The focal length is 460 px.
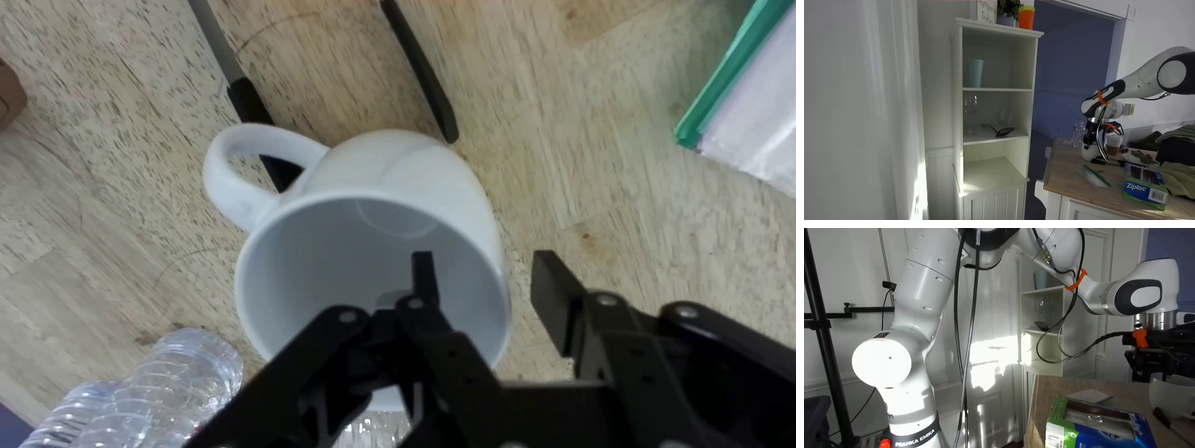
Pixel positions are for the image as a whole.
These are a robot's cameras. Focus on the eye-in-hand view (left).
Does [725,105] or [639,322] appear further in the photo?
[725,105]

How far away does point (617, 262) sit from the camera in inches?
10.18

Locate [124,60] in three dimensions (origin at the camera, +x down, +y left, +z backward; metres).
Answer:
(-0.084, 0.141, -0.232)

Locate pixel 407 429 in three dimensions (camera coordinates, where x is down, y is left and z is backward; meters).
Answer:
(0.151, -0.004, -0.341)

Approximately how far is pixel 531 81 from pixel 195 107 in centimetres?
17.2

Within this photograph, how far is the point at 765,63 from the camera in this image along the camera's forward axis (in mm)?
192

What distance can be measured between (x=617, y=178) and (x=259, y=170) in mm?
191

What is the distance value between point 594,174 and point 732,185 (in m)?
0.068

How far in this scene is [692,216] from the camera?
0.792ft

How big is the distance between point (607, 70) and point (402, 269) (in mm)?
137

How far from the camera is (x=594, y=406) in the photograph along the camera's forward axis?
0.089m

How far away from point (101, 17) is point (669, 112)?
27.9 centimetres

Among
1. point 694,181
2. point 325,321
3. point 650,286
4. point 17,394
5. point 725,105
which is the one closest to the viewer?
point 325,321

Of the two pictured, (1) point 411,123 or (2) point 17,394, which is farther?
(2) point 17,394

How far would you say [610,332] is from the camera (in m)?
0.104

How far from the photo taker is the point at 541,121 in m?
0.226

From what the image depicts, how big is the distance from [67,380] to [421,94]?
1.153 feet

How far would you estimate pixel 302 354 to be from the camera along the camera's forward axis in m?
0.103

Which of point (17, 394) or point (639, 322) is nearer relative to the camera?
point (639, 322)

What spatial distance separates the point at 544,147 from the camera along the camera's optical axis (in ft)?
0.760

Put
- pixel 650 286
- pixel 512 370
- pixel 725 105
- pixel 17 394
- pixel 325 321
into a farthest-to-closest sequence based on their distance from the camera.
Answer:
pixel 17 394, pixel 512 370, pixel 650 286, pixel 725 105, pixel 325 321

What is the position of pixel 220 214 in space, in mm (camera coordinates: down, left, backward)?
(-8, 107, -269)

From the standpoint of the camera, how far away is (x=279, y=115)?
23.7 cm
